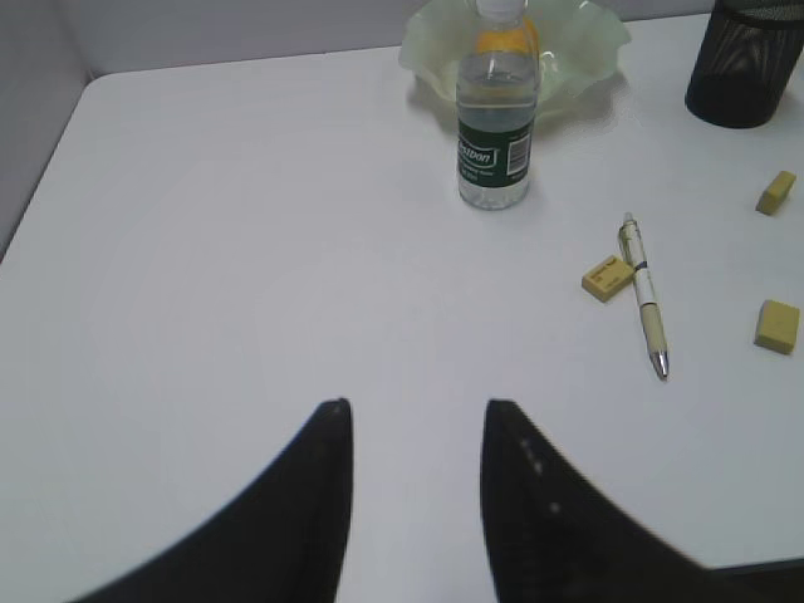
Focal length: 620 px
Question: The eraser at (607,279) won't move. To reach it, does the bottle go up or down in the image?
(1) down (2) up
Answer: 1

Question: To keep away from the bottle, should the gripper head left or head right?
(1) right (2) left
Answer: 2

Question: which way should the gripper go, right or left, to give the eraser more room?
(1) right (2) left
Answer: 2

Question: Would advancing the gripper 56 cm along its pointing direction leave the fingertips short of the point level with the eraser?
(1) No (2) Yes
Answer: 1

